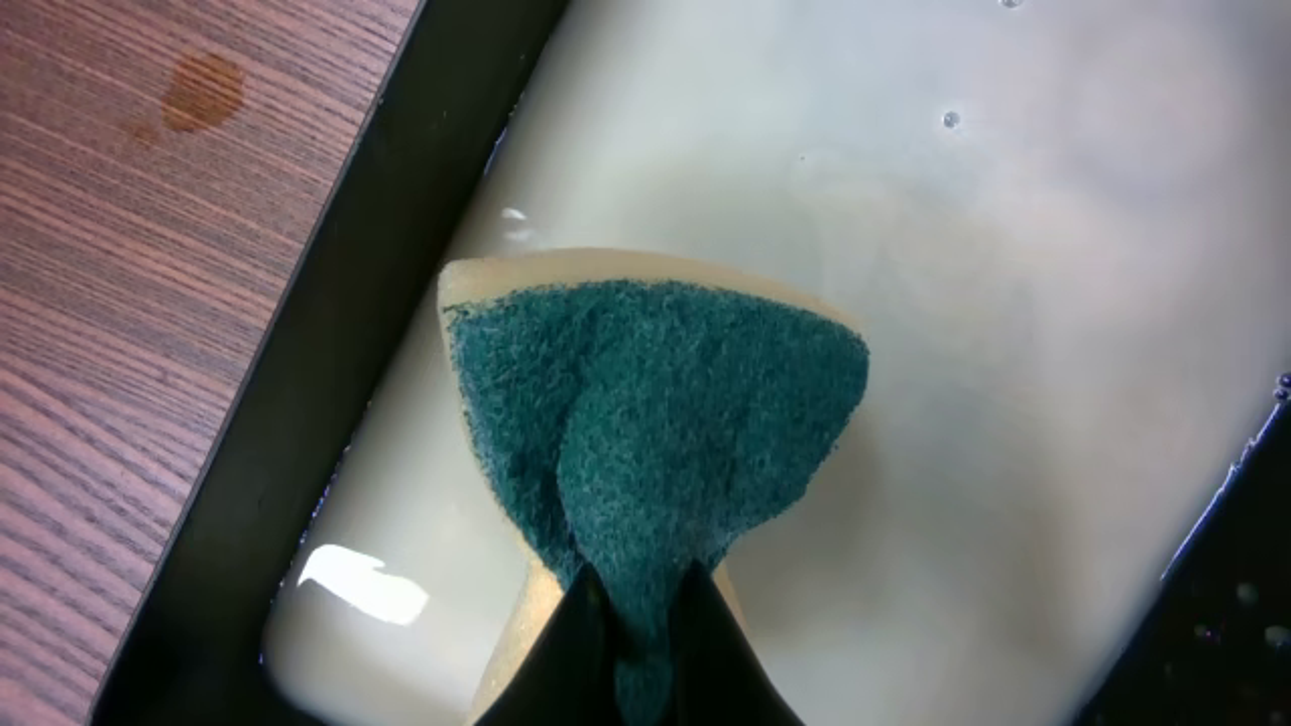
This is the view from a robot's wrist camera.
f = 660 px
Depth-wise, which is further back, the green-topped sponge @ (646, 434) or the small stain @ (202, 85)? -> Probably the small stain.
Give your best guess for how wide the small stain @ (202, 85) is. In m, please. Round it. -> Close to 0.02 metres.
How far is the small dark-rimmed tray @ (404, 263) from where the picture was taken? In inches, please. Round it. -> About 5 inches.
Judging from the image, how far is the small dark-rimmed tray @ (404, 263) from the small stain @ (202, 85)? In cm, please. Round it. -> It's about 7 centimetres.
